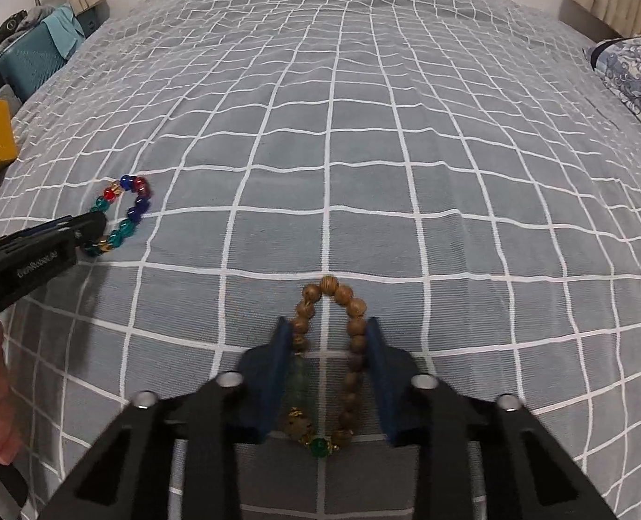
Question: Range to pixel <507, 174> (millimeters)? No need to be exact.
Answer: 159mm

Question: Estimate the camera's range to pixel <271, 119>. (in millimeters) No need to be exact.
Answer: 193mm

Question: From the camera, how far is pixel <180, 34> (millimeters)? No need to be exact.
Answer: 390mm

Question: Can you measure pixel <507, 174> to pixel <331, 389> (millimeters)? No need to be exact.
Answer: 173mm

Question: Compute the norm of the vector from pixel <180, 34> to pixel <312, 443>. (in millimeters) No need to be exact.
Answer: 660mm

